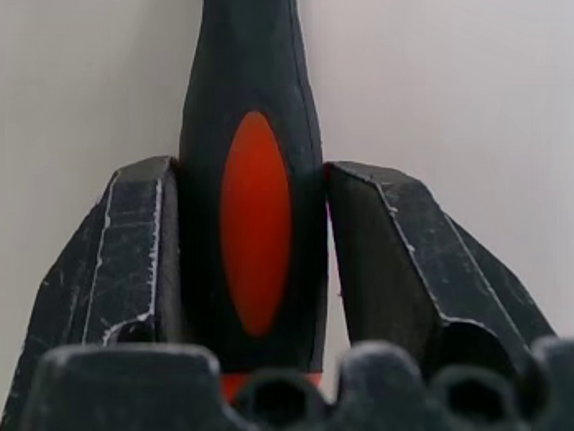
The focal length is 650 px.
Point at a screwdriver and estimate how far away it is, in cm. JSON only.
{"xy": [254, 259], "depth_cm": 9.1}
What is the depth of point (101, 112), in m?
0.11
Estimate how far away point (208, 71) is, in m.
0.10
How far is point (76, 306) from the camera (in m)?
0.06
